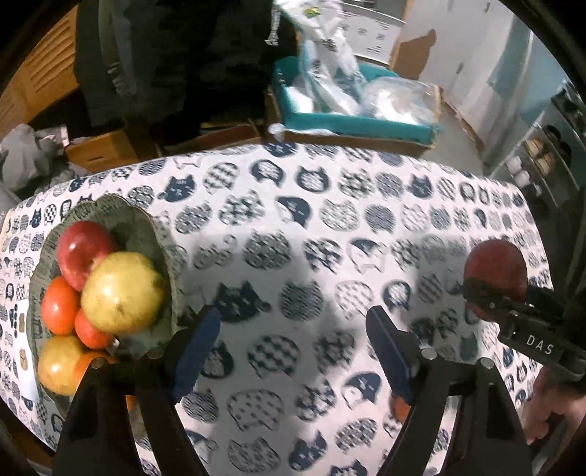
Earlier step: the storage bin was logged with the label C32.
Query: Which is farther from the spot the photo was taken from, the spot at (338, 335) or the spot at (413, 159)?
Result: spot at (413, 159)
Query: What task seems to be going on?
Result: Sorting or moving fruit
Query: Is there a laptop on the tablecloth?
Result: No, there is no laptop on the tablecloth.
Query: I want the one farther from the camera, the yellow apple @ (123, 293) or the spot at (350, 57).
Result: spot at (350, 57)
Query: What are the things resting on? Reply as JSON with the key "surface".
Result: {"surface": "table with a patterned black-and-white cloth"}
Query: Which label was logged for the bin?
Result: C32
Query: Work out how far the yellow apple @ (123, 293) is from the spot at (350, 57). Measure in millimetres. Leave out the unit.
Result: 605
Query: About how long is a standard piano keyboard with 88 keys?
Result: A standard 88-key piano keyboard is about 1.2 metres long.
